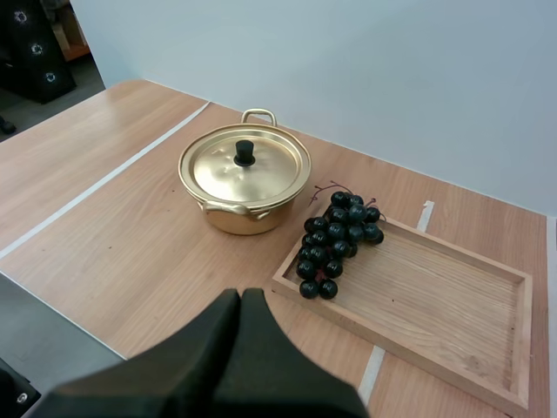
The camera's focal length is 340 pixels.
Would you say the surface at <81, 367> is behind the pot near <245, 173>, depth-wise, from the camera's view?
yes
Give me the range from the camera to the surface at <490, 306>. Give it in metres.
It's roughly 0.375 m from the lens.
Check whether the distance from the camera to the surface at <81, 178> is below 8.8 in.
no
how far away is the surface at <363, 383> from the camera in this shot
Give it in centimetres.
About 32.5 cm.
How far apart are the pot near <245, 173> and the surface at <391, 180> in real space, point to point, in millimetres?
The distance is about 247 mm.
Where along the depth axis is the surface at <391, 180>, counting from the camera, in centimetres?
53.2 cm from the camera.
